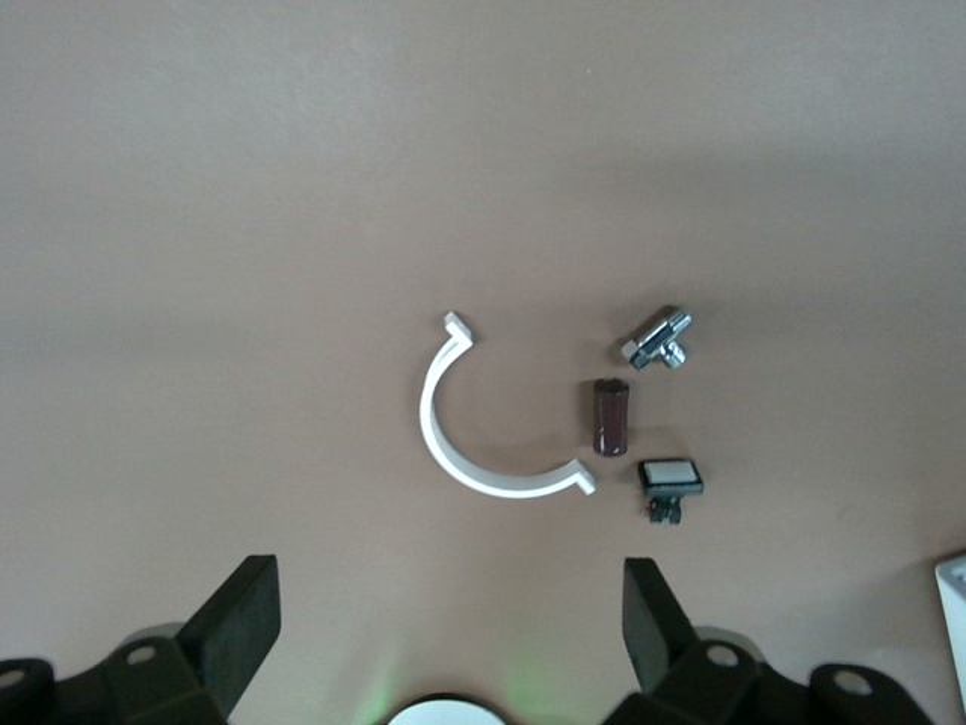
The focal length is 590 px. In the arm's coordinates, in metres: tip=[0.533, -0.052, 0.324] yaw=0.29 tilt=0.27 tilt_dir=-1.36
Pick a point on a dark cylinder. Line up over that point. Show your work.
Dark cylinder: at (612, 393)
Going straight down, the gripper lands at: (482, 303)
Offset right in the picture ≈ 0.104 m
Offset up in the picture ≈ -0.071 m
Picture right, in the arm's axes = (cos(yaw), sin(yaw)) = (cos(0.29), sin(0.29)) = (0.958, 0.286)
Picture up, in the arm's axes = (-sin(yaw), cos(yaw)) = (-0.286, 0.958)
Move = offset right · picture right + offset up · picture up = 0.104 · (0.958, 0.286) + (-0.071) · (-0.286, 0.958) = (0.120, -0.038) m
Goal = tip + move = (0.533, -0.052) + (0.120, -0.038) = (0.653, -0.090) m
Length of the move = √(0.120² + (-0.038)²) = 0.126 m
Lined up to begin with (within 0.02 m)? 0.126 ≥ 0.02, so no
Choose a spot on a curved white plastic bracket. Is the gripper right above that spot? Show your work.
Curved white plastic bracket: at (571, 475)
Going straight down, the gripper lands at: (482, 303)
Offset right in the picture ≈ 0.074 m
Offset up in the picture ≈ -0.150 m
Picture right, in the arm's axes = (cos(yaw), sin(yaw)) = (cos(0.29), sin(0.29)) = (0.958, 0.286)
Picture up, in the arm's axes = (-sin(yaw), cos(yaw)) = (-0.286, 0.958)
Move = offset right · picture right + offset up · picture up = 0.074 · (0.958, 0.286) + (-0.150) · (-0.286, 0.958) = (0.114, -0.123) m
Goal = tip + move = (0.533, -0.052) + (0.114, -0.123) = (0.647, -0.175) m
Length of the move = √(0.114² + (-0.123)²) = 0.168 m
Lined up (within 0.02 m)? 0.168 ≥ 0.02, so no
